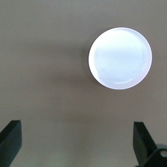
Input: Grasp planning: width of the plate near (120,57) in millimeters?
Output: 185
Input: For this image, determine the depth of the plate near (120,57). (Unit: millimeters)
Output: 569
